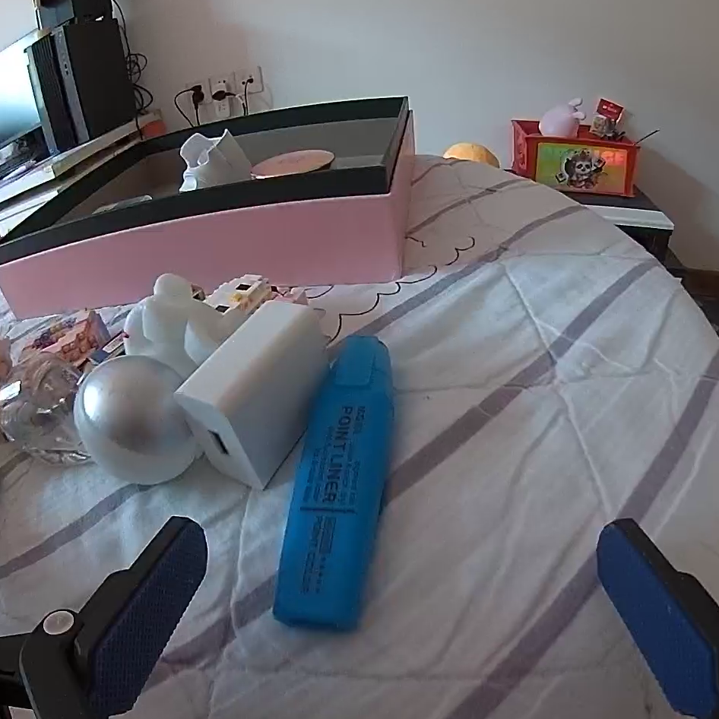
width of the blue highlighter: 24 mm
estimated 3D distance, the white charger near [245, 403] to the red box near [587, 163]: 1224 mm
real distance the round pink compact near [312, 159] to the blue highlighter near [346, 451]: 164 mm
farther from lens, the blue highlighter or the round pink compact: the round pink compact
